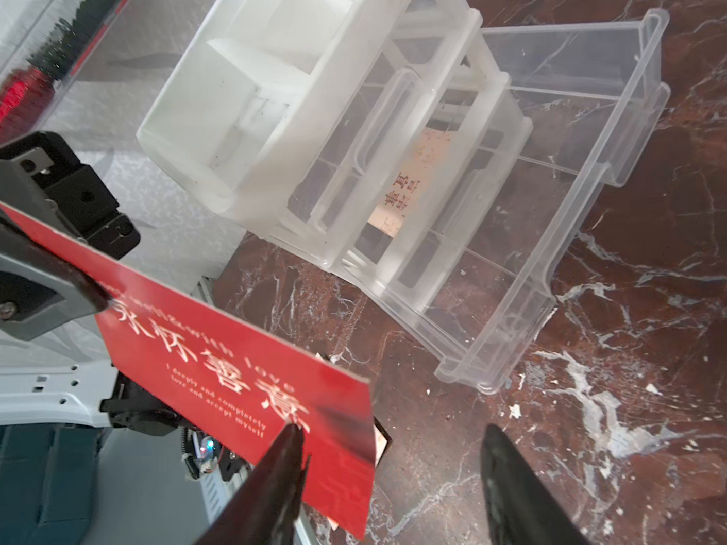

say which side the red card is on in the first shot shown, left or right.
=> left
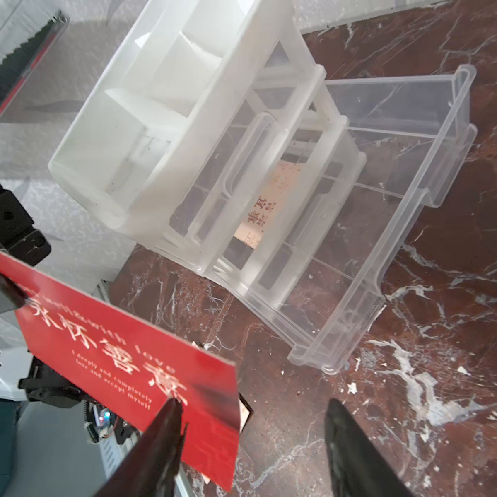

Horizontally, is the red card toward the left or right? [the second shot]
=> left
